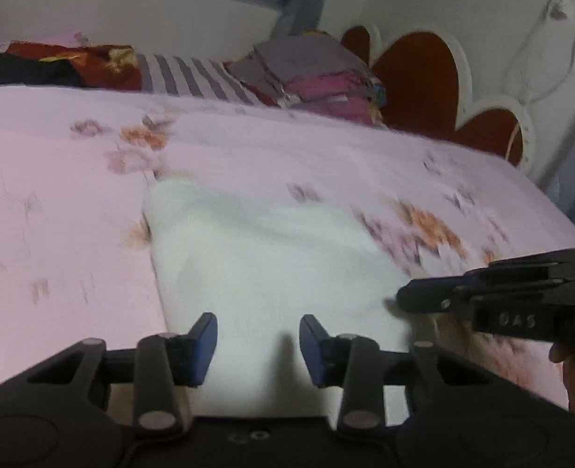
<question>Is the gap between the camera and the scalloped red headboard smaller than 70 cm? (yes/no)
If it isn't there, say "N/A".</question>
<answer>No</answer>
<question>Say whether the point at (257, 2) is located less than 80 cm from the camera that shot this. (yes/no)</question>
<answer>No</answer>
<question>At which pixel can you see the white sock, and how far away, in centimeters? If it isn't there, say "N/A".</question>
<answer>N/A</answer>
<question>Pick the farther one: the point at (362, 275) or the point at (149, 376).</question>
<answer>The point at (362, 275), I'd say.</answer>
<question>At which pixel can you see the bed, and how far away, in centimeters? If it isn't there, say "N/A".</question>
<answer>(12, 182), 23 cm</answer>
